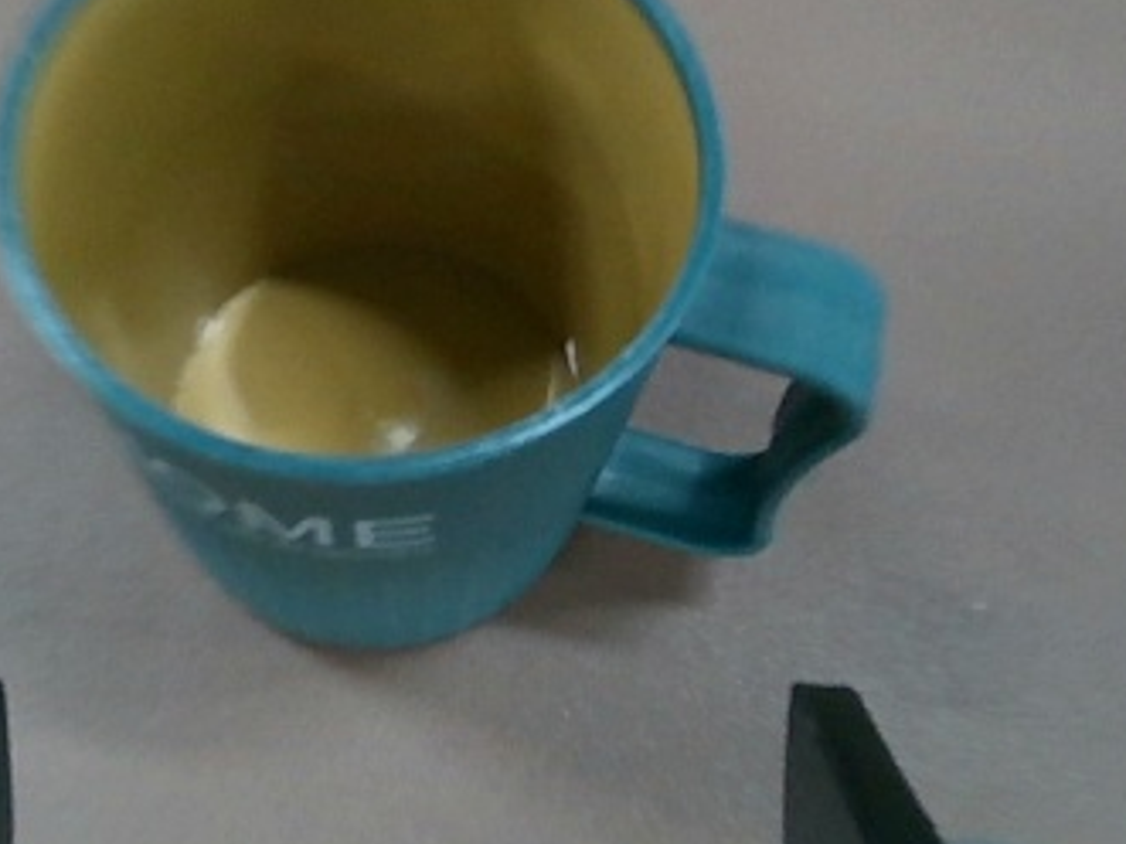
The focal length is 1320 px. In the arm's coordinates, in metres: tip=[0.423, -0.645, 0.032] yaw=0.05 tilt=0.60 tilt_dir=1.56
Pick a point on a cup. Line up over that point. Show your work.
Cup: pixel (358, 171)
Going straight down, the gripper lands at: (405, 805)
Error right in the picture ~ -0.007 m
Error up in the picture ~ 0.091 m
Picture right, in the arm's axes = (cos(yaw), sin(yaw)) = (cos(0.05), sin(0.05)) = (0.999, 0.050)
Picture up, in the arm's axes = (-sin(yaw), cos(yaw)) = (-0.050, 0.999)
Move = error right * picture right + error up * picture up = -0.007 * (0.999, 0.050) + 0.091 * (-0.050, 0.999) = (-0.012, 0.091) m
Goal = tip + move = (0.423, -0.645) + (-0.012, 0.091) = (0.411, -0.554) m
Distance to move = sqrt((-0.012)**2 + 0.091**2) = 0.092 m
Lined up already (within 0.02 m)? 0.092 >= 0.02, so no
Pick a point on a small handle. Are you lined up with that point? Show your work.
Small handle: pixel (790, 307)
Going straight down, the gripper lands at: (405, 805)
Error right in the picture ~ 0.048 m
Error up in the picture ~ 0.048 m
Picture right, in the arm's axes = (cos(yaw), sin(yaw)) = (cos(0.05), sin(0.05)) = (0.999, 0.050)
Picture up, in the arm's axes = (-sin(yaw), cos(yaw)) = (-0.050, 0.999)
Move = error right * picture right + error up * picture up = 0.048 * (0.999, 0.050) + 0.048 * (-0.050, 0.999) = (0.046, 0.050) m
Goal = tip + move = (0.423, -0.645) + (0.046, 0.050) = (0.469, -0.595) m
Distance to move = sqrt(0.046**2 + 0.050**2) = 0.068 m
Lined up (within 0.02 m)? 0.068 >= 0.02, so no
